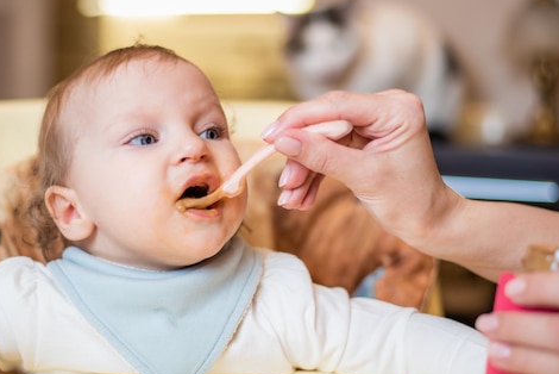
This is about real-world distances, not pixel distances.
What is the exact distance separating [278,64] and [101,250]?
9.61ft

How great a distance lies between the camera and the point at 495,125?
297 centimetres

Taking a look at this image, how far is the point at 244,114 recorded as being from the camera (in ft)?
4.16

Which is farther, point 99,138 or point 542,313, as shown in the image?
point 99,138

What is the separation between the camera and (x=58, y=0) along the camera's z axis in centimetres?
382

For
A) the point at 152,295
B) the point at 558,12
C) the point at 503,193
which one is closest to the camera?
the point at 152,295

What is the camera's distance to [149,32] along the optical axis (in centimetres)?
381

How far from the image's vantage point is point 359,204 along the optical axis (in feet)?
4.10

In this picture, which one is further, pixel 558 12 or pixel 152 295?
pixel 558 12

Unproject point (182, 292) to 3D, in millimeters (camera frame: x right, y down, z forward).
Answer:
(-103, 112, 872)

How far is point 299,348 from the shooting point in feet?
2.88

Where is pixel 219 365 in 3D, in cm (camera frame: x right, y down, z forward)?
(-6, 19, 87)

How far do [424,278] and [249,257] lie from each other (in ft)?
0.99

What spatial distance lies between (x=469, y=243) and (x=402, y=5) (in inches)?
90.9

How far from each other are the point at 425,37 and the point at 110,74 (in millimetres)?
2014

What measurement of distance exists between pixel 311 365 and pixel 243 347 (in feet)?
0.26

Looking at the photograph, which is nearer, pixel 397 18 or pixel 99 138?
pixel 99 138

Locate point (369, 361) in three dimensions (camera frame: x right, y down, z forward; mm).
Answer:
(95, 184, 868)

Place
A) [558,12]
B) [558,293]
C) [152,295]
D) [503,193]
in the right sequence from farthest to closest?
[558,12] → [503,193] → [152,295] → [558,293]

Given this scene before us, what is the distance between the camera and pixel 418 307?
3.63 feet

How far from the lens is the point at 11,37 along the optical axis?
3303mm

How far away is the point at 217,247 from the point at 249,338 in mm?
104

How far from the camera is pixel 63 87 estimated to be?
3.26 ft
